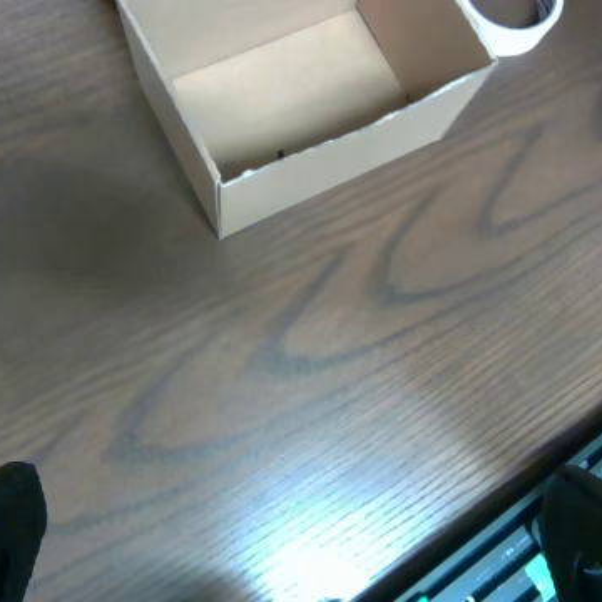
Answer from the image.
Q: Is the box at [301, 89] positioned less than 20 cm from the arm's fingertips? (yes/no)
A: no
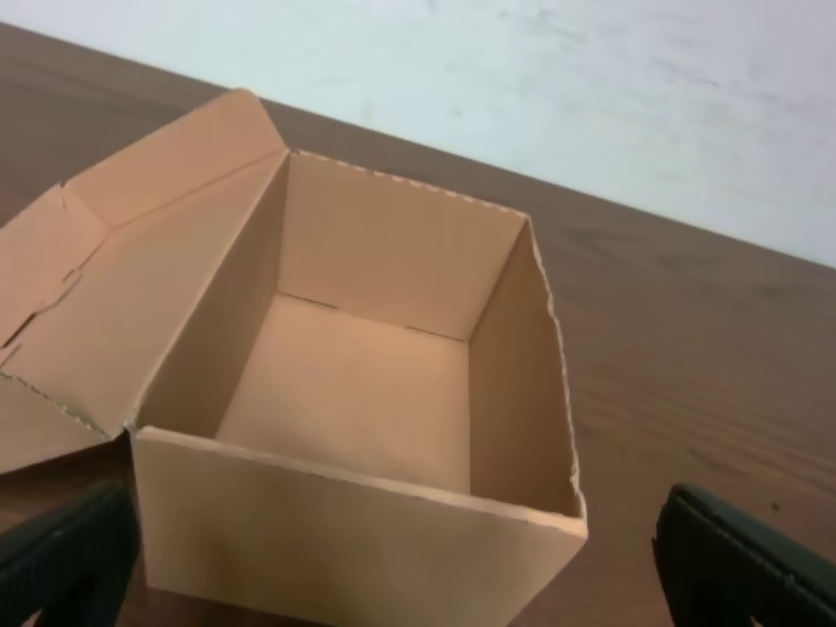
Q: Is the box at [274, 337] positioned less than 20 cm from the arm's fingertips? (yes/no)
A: no
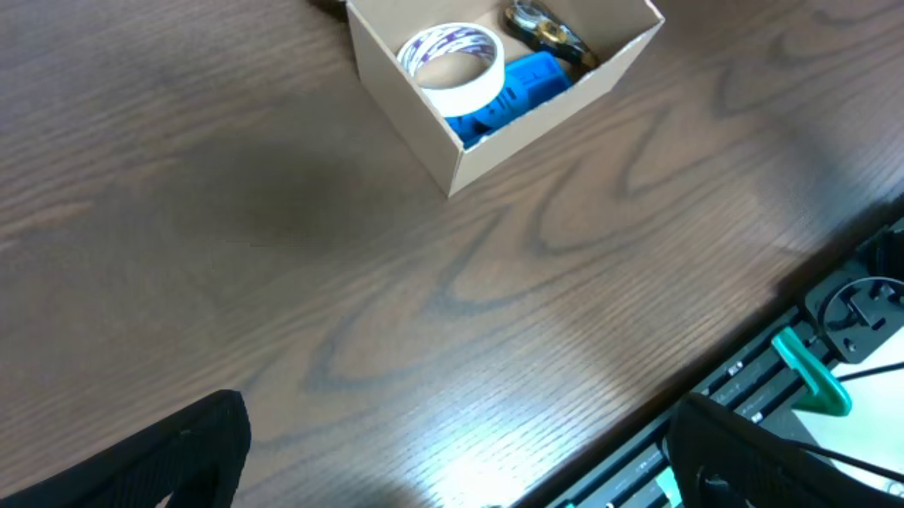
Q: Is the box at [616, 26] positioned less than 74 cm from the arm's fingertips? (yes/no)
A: yes
